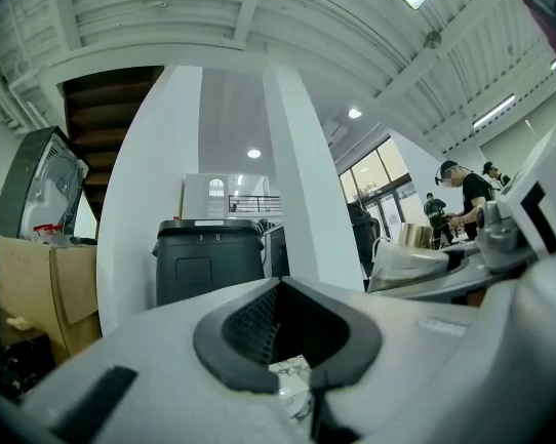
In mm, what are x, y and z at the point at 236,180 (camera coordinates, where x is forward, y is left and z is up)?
(5727, 1606, 1572)

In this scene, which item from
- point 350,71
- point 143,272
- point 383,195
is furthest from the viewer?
point 383,195

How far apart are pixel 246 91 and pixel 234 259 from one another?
4.560m

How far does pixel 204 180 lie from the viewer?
1740 mm

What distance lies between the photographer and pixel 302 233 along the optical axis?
23.89 inches

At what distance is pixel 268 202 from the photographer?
6.046 meters

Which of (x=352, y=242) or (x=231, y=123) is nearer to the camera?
(x=352, y=242)

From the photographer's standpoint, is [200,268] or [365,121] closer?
[200,268]

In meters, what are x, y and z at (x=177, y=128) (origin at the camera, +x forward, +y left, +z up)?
(1.214, 1.000, 0.908)

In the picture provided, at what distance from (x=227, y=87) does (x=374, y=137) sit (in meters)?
5.104

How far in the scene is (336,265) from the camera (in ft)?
1.799

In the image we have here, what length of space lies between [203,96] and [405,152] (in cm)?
637.6

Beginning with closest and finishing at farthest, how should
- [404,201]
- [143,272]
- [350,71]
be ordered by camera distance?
[143,272]
[350,71]
[404,201]

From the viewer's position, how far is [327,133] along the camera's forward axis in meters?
4.576

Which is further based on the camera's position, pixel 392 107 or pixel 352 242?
pixel 392 107

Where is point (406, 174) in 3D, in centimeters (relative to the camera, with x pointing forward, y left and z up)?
(416.1, -429.3, 146.2)

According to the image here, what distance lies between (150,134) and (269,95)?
83.7 centimetres

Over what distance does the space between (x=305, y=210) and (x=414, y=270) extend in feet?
1.611

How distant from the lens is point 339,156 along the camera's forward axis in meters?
5.757

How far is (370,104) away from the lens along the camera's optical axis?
1402 millimetres

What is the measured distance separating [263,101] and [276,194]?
357.3 centimetres

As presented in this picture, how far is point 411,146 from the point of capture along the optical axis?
3.704 meters

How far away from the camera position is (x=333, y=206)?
61.1 cm
